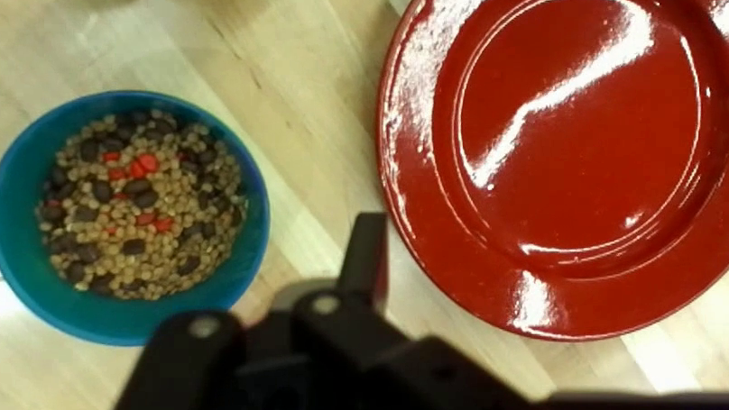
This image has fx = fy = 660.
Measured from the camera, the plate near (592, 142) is 38.1 centimetres away.
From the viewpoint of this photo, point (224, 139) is 32.7 centimetres away.
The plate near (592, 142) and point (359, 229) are 27.4 centimetres apart.
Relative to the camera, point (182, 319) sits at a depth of 11.1 centimetres.
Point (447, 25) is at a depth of 34.1 centimetres.
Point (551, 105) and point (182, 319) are 30.6 centimetres apart.
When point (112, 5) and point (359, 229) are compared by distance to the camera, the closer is point (359, 229).
